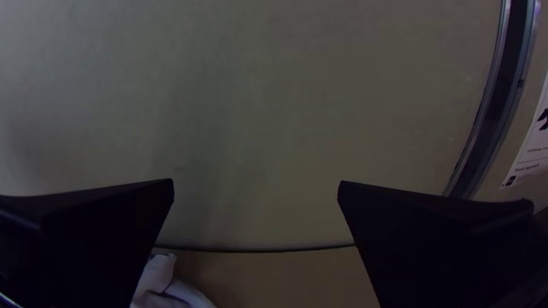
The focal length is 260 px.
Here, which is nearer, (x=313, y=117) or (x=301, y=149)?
(x=313, y=117)

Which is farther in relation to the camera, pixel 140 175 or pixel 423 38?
pixel 140 175

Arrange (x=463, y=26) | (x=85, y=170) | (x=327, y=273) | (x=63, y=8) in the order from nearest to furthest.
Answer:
(x=63, y=8)
(x=463, y=26)
(x=85, y=170)
(x=327, y=273)

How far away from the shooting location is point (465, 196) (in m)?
0.455

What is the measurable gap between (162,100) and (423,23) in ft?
1.149

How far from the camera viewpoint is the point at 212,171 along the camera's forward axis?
373 mm

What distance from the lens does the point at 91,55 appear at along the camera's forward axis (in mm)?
259

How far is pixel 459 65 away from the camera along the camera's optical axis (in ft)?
0.984

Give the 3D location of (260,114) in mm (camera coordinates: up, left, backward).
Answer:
(49, 17, -326)

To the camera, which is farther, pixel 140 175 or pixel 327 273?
pixel 327 273

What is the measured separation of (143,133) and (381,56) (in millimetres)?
332

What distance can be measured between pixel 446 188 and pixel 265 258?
37.8 cm

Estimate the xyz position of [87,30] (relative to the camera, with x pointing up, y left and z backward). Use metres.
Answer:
(0.149, 0.234, -0.240)

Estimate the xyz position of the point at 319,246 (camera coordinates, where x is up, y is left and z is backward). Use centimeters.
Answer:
(-18.6, -9.1, -49.5)

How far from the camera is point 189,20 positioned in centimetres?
25.2

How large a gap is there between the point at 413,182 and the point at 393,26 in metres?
0.279

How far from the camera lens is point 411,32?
0.895 ft

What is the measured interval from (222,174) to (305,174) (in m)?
0.121

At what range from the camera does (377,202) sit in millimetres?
80

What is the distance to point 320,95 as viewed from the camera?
0.317 meters

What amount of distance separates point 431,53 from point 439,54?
14 mm

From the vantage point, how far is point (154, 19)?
0.808 ft

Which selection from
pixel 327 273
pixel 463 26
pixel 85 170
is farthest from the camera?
pixel 327 273
